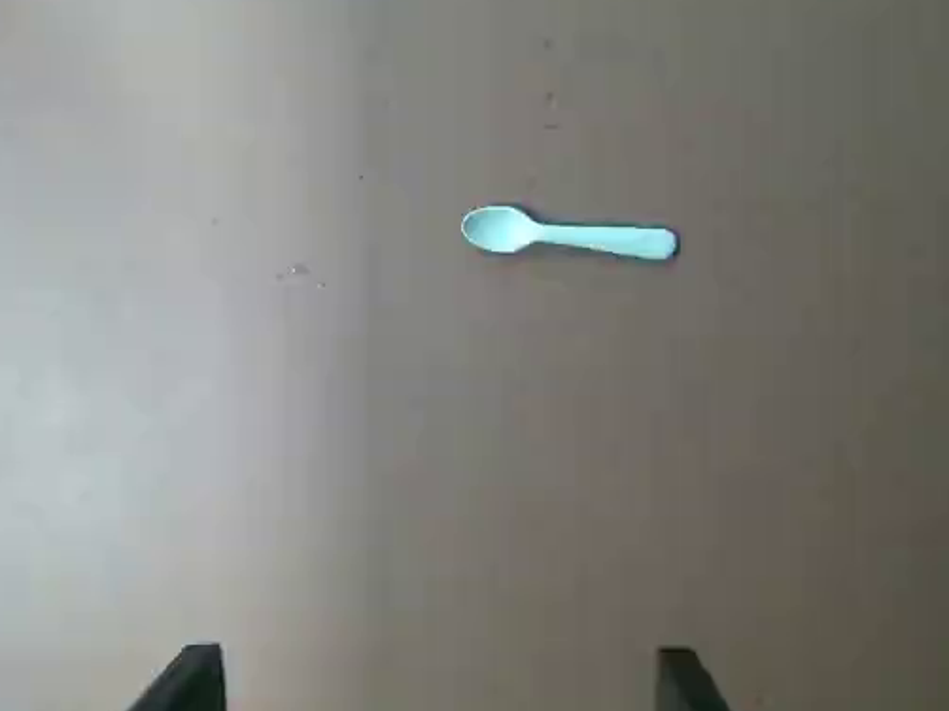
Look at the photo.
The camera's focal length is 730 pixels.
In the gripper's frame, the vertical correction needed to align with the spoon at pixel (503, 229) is 0.133 metres up.
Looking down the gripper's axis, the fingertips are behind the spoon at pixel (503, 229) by 0.400 metres.
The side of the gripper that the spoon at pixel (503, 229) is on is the right.
